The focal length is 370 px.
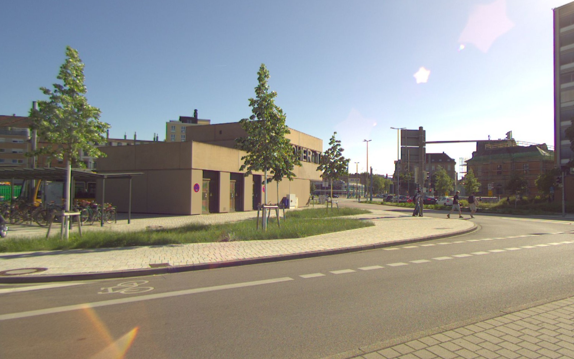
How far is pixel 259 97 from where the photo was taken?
14.0 metres

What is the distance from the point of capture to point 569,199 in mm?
51196

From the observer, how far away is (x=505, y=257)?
779cm

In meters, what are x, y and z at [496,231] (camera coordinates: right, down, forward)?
(7.84, 1.87, 13.26)

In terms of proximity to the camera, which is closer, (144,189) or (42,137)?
(42,137)

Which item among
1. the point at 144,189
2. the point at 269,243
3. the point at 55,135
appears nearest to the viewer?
the point at 269,243

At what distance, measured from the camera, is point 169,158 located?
80.0 feet

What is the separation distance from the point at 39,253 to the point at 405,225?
42.2 feet

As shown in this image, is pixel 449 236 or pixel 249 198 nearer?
pixel 449 236

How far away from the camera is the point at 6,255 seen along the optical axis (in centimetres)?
881

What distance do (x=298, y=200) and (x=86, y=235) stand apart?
27436 mm

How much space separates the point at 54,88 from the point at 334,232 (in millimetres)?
10046

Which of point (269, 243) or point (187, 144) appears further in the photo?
point (187, 144)

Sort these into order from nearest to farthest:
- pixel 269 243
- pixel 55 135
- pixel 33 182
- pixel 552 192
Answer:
pixel 269 243, pixel 55 135, pixel 33 182, pixel 552 192

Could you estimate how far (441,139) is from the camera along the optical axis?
2609 cm

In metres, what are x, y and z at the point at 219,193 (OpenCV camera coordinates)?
(-4.72, 0.96, 26.19)

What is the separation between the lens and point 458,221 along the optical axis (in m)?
17.6

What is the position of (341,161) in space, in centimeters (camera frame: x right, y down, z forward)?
(396, -125, 2616)

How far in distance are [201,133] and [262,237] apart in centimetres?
2507

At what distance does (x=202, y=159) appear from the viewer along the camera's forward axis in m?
24.5

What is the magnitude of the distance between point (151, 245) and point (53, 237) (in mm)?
3348

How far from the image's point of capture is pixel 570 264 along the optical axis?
6810 millimetres

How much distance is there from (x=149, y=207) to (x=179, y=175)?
10.9 feet
